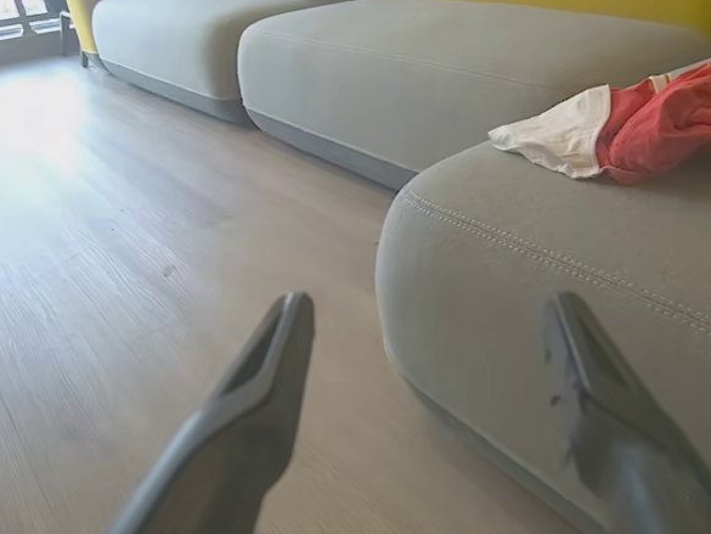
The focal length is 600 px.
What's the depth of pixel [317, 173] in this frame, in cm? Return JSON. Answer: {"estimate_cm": 154.8}
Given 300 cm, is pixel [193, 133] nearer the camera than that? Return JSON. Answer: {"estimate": true}
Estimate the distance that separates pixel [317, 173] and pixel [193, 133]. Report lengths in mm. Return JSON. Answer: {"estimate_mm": 567}
